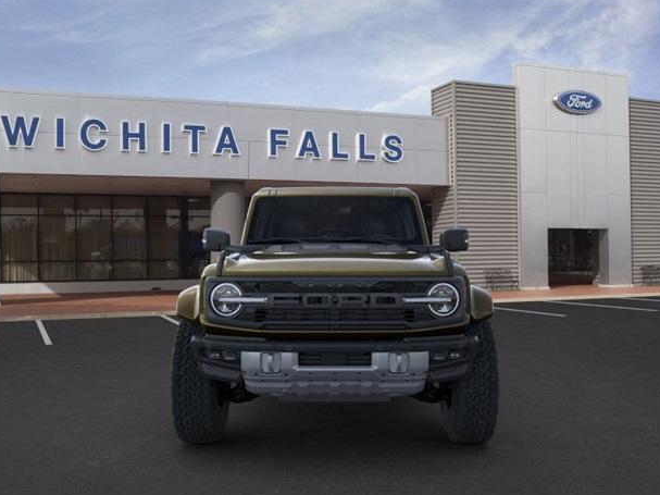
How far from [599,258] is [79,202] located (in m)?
19.6

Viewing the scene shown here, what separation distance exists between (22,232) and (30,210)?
863 millimetres

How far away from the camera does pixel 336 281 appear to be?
4702 mm

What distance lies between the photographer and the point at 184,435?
5.18 meters

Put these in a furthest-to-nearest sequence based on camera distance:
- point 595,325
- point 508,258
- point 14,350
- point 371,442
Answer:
1. point 508,258
2. point 595,325
3. point 14,350
4. point 371,442

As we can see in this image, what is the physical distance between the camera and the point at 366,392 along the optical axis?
4.58 meters

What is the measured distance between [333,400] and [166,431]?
1803 mm

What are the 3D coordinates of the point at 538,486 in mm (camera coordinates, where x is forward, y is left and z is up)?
(4319, -1306, -1496)

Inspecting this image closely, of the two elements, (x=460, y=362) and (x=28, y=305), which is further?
(x=28, y=305)

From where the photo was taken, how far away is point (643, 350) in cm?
1002

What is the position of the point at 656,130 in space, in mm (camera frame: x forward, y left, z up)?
(26329, -12438, 4477)

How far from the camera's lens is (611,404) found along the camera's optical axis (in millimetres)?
6630

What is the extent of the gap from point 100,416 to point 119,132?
15.0 metres

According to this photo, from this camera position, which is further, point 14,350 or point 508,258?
point 508,258

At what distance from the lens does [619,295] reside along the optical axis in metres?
21.2

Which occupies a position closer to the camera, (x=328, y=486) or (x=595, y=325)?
(x=328, y=486)

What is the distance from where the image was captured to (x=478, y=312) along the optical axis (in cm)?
496

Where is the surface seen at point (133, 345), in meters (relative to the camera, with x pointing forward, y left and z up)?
(11.17, 3.17, -1.58)

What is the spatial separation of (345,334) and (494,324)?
9.46 m

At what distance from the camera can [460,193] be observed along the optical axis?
23.3m

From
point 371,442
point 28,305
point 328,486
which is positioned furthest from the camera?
point 28,305

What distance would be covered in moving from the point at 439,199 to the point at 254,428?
19.1 metres

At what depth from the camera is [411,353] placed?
458 centimetres
